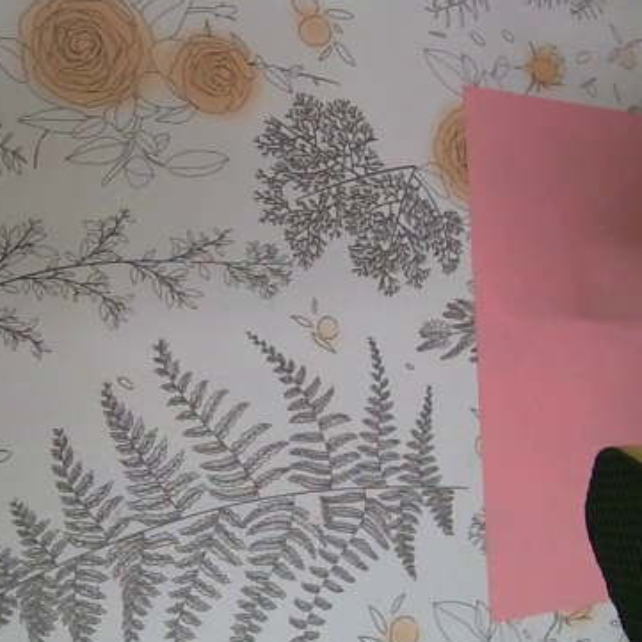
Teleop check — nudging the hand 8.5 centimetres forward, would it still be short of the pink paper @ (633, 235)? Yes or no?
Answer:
Yes
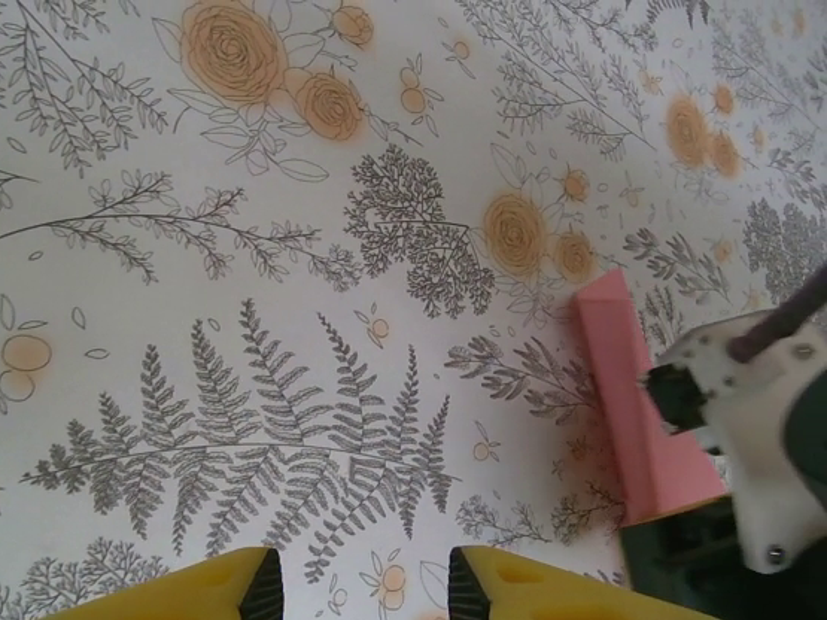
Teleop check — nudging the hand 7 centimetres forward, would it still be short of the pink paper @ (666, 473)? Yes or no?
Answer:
Yes
